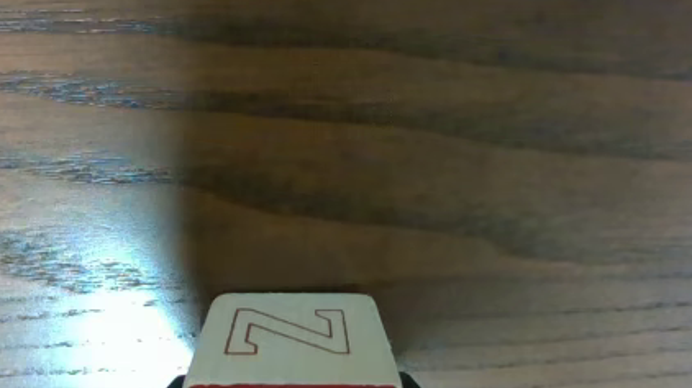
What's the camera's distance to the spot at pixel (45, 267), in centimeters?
~9 cm
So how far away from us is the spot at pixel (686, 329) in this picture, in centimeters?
~11 cm
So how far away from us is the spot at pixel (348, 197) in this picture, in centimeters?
~10 cm
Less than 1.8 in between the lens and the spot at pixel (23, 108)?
nope
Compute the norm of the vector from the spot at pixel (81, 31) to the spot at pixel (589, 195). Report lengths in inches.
~4 in
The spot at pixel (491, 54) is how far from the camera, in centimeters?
~9 cm
